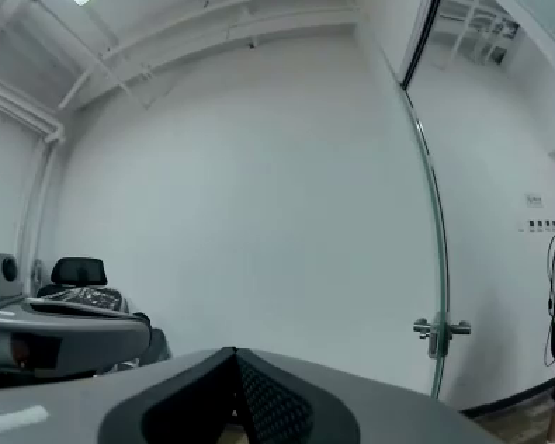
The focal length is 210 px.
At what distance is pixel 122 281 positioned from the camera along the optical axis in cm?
132.9

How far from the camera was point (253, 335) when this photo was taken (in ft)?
3.791

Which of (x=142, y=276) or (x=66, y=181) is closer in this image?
(x=142, y=276)

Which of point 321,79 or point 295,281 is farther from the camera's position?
point 321,79

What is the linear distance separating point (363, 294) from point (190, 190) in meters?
1.317

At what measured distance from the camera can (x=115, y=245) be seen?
1416 mm

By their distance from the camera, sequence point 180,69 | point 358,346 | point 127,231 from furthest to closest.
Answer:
point 180,69 → point 127,231 → point 358,346

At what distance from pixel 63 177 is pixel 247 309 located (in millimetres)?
2559

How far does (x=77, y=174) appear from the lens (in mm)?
1685

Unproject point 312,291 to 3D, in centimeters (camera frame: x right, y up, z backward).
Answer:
(21.0, -39.5, -118.9)

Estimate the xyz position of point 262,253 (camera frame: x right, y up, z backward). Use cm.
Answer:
(-9.1, -19.1, -127.7)

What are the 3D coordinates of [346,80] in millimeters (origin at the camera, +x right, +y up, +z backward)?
(560, 1097, -1534)

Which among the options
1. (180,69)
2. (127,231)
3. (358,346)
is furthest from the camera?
(180,69)

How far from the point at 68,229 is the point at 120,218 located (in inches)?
31.60

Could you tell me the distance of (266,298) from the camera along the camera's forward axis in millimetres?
1205

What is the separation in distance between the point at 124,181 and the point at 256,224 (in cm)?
126.8

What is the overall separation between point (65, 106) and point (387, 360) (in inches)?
136.47

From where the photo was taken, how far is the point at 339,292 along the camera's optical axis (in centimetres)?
116.9

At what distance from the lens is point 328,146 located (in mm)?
1407

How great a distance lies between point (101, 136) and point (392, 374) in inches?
126.62

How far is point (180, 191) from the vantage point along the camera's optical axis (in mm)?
1453

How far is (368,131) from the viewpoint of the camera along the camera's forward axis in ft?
4.592

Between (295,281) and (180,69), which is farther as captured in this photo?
(180,69)
